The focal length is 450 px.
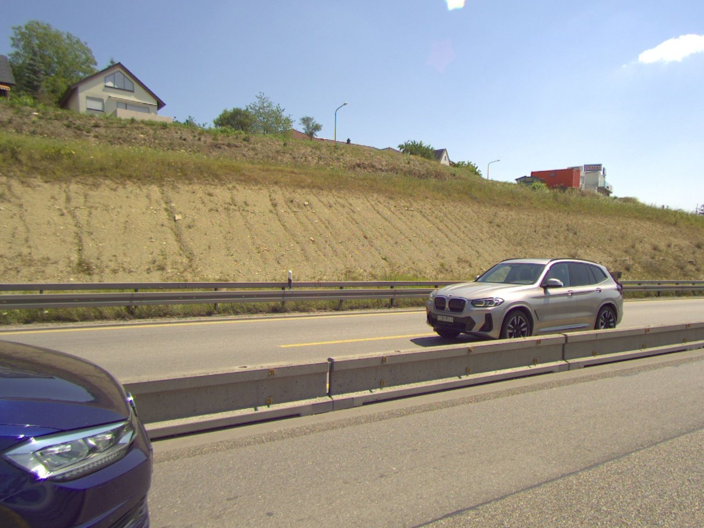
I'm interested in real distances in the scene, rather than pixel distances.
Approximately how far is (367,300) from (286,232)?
7.16 m

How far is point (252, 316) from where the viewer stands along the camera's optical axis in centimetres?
1171

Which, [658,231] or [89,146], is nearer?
[89,146]

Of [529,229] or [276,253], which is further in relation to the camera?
[529,229]

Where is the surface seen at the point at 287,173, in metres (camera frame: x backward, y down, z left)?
(-26.07, -5.05, 3.79)

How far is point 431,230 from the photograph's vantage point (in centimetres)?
2615

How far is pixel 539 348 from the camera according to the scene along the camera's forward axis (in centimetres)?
658

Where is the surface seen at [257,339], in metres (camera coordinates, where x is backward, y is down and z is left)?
(-8.26, 1.34, 1.75)

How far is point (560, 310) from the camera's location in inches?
349

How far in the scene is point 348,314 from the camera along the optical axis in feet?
41.7

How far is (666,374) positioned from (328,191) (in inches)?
838

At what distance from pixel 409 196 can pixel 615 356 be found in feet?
74.4

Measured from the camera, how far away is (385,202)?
2756 centimetres

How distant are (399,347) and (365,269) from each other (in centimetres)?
1223

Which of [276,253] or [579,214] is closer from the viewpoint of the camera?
[276,253]

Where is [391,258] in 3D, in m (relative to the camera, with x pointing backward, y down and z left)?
(-21.83, -0.27, -1.89)

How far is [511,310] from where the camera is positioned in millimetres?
8366

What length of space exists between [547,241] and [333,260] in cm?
1842

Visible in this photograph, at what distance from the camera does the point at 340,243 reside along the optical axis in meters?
21.5

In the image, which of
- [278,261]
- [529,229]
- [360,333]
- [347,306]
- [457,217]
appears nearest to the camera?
[360,333]

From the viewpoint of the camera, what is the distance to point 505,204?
117 ft

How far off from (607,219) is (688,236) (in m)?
12.7

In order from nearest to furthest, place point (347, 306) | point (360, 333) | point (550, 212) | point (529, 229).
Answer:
point (360, 333)
point (347, 306)
point (529, 229)
point (550, 212)
